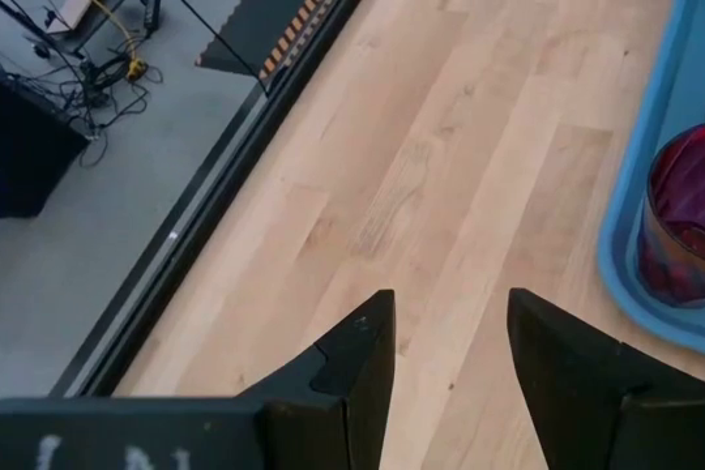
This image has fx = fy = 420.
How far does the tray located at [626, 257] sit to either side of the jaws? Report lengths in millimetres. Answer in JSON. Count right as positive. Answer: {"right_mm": 153}
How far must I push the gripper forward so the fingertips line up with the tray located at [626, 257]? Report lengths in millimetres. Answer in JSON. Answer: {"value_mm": 205}
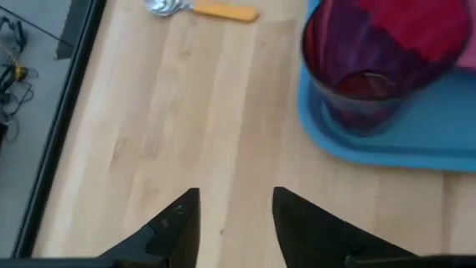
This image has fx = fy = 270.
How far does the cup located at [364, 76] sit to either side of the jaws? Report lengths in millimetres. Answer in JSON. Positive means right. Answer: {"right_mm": 130}
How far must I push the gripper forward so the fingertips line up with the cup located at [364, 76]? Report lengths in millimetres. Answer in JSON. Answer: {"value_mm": 168}
